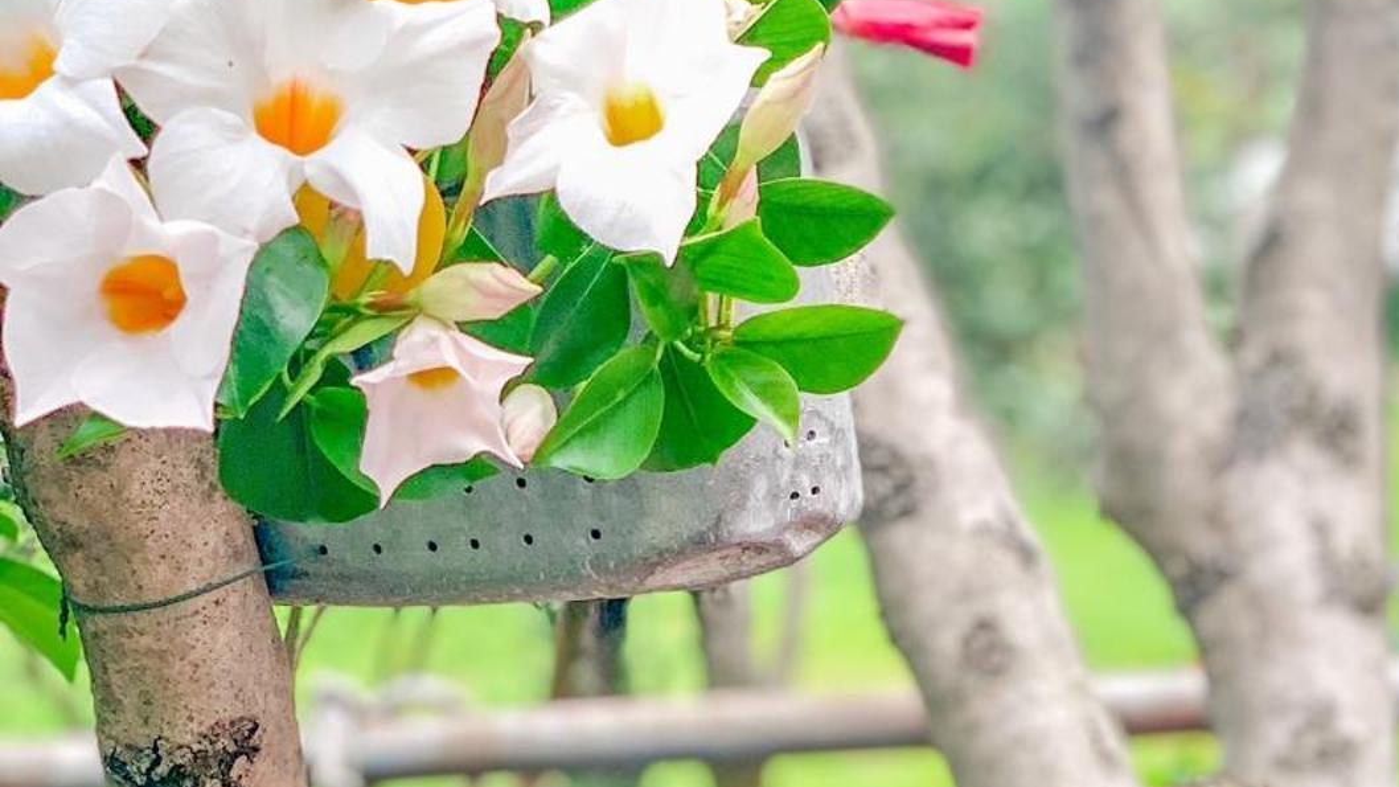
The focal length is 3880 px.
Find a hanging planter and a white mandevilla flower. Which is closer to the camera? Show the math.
Hanging planter: at (585, 529), depth ~ 87.3 cm
White mandevilla flower: at (304, 93), depth ~ 78.1 cm
Comparison: 78.1 < 87.3
Closer to the camera: white mandevilla flower
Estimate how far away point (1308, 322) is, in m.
1.580
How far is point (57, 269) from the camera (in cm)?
76.0
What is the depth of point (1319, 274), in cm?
160.2
